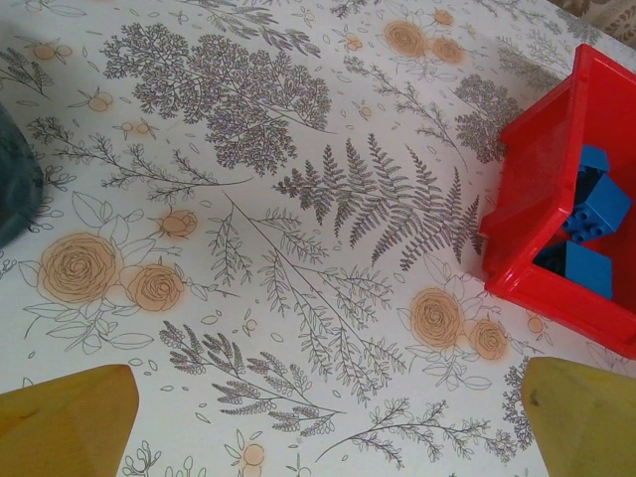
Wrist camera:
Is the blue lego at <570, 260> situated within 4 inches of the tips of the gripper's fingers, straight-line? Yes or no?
No
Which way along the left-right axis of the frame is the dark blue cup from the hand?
left
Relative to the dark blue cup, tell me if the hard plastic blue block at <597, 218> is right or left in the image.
right
